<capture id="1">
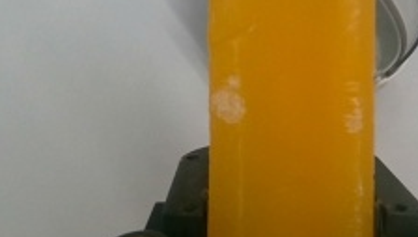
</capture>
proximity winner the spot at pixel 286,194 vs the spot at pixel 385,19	spot at pixel 286,194
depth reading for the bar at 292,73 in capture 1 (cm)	7
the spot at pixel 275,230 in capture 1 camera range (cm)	7
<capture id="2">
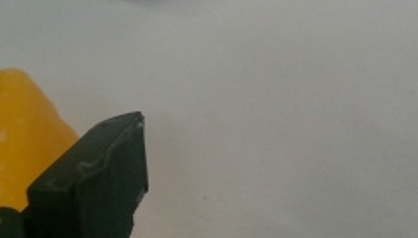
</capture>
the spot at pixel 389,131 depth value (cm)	18
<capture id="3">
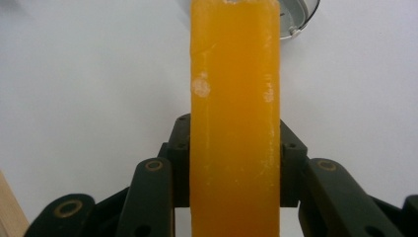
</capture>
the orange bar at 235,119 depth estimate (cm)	7
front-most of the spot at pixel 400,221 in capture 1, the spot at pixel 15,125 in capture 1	spot at pixel 400,221 in capture 1
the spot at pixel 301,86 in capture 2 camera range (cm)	20
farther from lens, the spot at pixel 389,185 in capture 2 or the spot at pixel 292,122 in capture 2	spot at pixel 292,122 in capture 2
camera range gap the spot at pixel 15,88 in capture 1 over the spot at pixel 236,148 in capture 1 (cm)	17
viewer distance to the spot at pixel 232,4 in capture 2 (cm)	24
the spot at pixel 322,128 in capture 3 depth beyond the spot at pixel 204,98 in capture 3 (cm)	15
